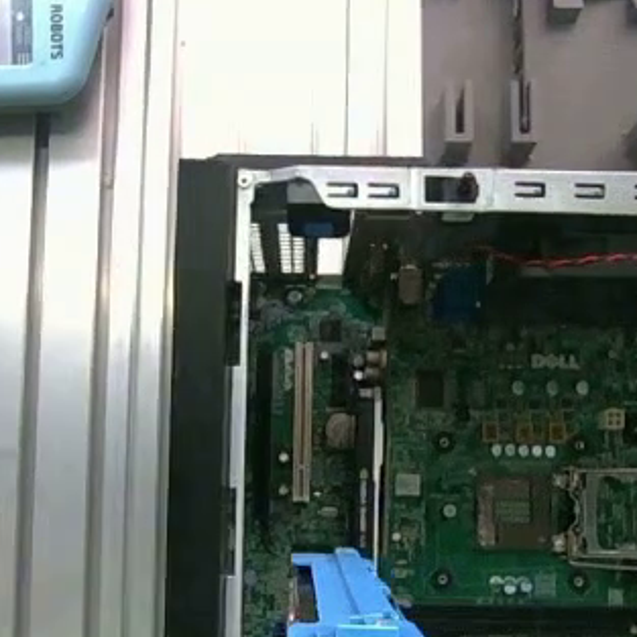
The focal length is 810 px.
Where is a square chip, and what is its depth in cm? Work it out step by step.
Location: (515, 503)
Opposite edges: (477, 512), (554, 512)
Apparent size = 554 - 477 = 77 px
Real size ≈ 4.2 cm
Depth = focal length · real size / apparent size = 810 · 4.2 / 77 = 44.2 cm
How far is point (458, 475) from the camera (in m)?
0.44
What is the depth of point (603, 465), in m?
0.44
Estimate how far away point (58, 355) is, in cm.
46.8
